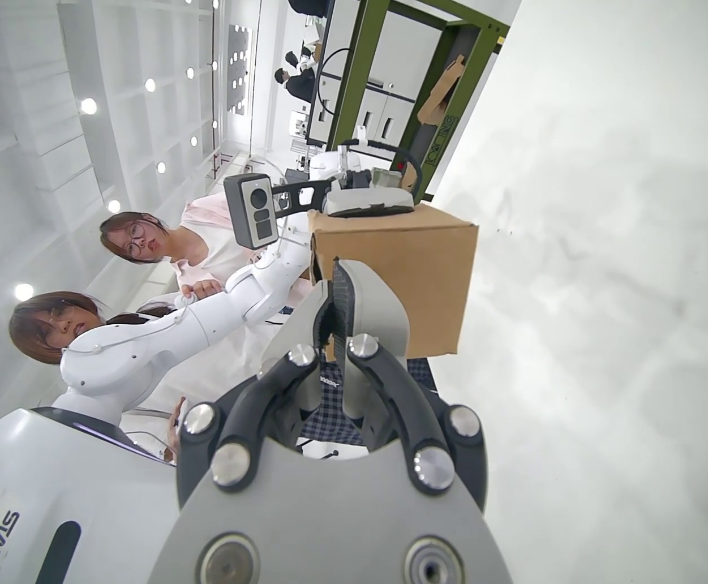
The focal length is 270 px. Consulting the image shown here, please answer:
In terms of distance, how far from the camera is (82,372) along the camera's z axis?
0.360m

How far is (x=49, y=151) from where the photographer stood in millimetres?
2778

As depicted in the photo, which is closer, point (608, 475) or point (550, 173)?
point (608, 475)

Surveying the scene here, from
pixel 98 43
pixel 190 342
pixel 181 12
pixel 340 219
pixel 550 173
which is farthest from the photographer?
pixel 181 12

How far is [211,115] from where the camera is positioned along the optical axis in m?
5.526

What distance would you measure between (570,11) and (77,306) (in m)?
1.164

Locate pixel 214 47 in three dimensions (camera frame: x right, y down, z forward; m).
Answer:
(-2.833, -4.970, 4.871)

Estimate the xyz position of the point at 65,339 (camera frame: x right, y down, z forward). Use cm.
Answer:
(-77.6, 13.1, 65.9)

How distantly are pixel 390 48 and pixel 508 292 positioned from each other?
135.4cm

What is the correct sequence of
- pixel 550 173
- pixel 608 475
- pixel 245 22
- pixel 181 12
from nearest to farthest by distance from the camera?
1. pixel 608 475
2. pixel 550 173
3. pixel 181 12
4. pixel 245 22

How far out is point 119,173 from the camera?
147.60 inches

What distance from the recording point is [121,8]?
2.953m

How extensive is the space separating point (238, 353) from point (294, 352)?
741mm

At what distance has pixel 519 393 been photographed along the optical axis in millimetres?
296

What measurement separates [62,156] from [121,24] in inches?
79.78

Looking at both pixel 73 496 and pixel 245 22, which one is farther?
pixel 245 22

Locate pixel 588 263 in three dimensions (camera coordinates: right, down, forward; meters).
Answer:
(0.207, -0.024, 0.236)

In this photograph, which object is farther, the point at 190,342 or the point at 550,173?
the point at 190,342

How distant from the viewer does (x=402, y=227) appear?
14.8cm

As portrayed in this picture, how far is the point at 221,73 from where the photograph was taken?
5161 millimetres

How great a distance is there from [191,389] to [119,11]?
536.8 centimetres

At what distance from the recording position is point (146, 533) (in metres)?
0.275

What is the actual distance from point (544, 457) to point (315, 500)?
0.989 feet
